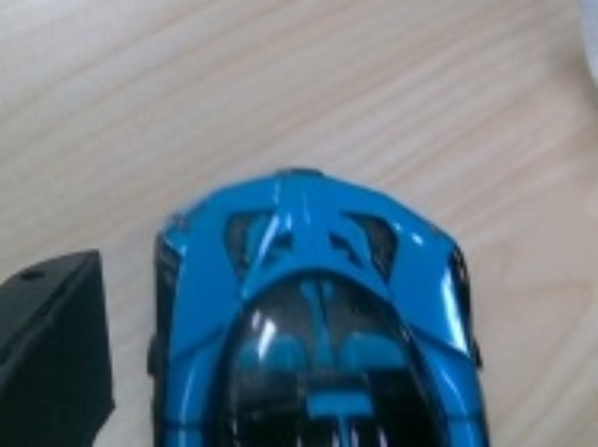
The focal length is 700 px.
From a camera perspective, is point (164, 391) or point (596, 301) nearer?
point (164, 391)

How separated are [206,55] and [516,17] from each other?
10.3 cm

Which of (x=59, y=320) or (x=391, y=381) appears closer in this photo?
(x=59, y=320)

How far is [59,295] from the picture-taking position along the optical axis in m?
0.085

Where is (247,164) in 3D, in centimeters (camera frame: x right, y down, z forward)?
(-1.4, -1.6, 18.5)

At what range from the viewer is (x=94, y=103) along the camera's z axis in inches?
7.38

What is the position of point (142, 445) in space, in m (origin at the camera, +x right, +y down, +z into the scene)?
(-0.033, 0.047, 0.145)

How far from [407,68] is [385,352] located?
105 millimetres

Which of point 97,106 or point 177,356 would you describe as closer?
point 177,356

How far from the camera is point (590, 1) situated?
0.203 meters

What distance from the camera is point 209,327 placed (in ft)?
0.441

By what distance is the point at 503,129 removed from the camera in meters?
0.204

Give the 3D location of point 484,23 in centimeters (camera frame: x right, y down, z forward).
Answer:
(6.0, -6.4, 22.5)

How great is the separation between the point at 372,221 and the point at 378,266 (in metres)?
0.012

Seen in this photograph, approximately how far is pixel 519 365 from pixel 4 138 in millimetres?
141

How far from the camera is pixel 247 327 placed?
136mm

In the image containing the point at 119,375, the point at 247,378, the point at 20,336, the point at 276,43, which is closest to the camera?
the point at 20,336

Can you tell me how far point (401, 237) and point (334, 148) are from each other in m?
0.045

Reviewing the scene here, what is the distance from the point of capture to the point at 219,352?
0.132 meters

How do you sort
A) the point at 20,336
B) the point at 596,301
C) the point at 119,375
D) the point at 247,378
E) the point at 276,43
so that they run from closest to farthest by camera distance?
the point at 20,336 < the point at 247,378 < the point at 119,375 < the point at 596,301 < the point at 276,43

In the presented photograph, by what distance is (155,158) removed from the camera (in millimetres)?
182

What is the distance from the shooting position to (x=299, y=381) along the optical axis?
12.8 centimetres

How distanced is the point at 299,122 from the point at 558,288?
0.082m
